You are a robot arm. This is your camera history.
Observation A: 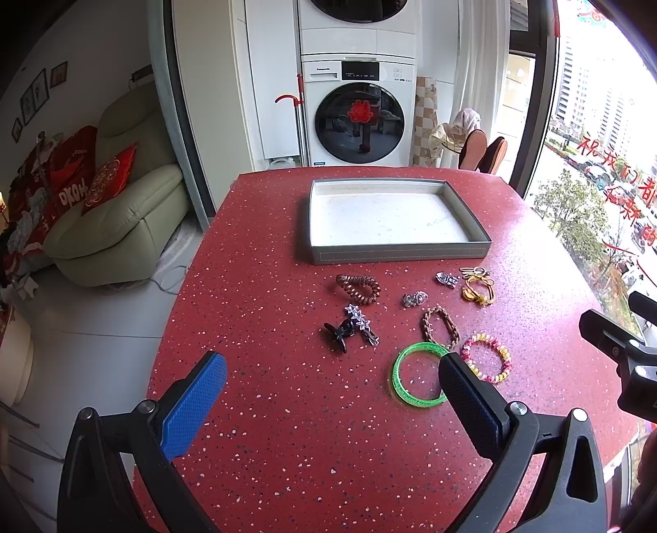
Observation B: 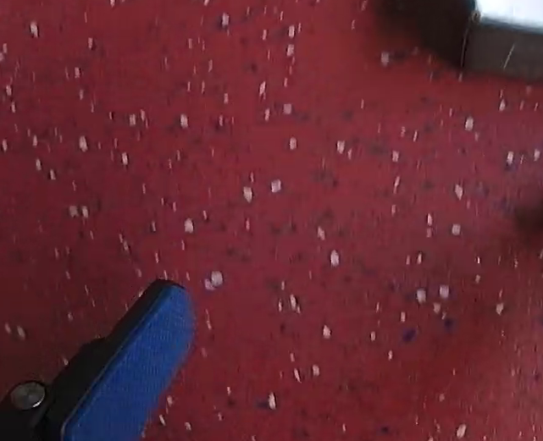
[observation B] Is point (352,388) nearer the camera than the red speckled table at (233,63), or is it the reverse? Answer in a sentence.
Of point (352,388) and the red speckled table at (233,63), the one in front from the camera's view is point (352,388).
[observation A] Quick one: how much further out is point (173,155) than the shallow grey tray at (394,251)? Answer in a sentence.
Point (173,155) is more remote from the camera than the shallow grey tray at (394,251) by 64.5 centimetres.
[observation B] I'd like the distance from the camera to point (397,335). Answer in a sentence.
The distance between the camera and point (397,335) comes out to 14.3 centimetres.
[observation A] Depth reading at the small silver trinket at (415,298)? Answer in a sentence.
The z-distance from the camera to the small silver trinket at (415,298) is 30.7 centimetres.
